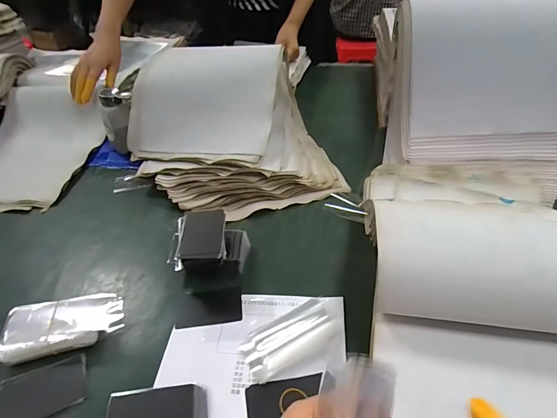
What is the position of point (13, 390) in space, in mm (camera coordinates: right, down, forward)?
(-290, 198, 402)

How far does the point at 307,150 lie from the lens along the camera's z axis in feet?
2.353

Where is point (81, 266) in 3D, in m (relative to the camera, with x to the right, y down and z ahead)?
(-0.279, 0.081, 0.518)

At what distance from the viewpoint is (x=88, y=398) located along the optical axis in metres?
0.397

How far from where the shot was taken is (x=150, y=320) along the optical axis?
465 millimetres

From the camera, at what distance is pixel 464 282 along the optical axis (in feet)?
1.253

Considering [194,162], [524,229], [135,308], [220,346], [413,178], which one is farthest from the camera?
[194,162]

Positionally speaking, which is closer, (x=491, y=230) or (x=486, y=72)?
(x=491, y=230)

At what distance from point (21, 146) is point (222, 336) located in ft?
2.375

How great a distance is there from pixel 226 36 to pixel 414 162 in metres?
0.775

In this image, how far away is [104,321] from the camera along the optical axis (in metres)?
0.456

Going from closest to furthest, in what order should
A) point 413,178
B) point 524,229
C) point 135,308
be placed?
point 524,229 < point 135,308 < point 413,178

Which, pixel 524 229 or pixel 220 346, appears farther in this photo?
pixel 220 346

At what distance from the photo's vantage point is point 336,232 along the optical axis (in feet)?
1.836

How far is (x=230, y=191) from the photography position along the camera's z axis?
61.9 centimetres

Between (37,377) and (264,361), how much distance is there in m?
0.256

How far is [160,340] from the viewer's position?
444mm

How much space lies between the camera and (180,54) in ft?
2.295

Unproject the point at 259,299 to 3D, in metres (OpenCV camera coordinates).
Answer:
(-0.025, 0.119, 0.483)

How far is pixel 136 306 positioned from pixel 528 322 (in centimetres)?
44.8

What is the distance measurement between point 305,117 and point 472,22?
376 mm

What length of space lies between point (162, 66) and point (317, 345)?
56.8cm

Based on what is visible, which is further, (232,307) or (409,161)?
(409,161)
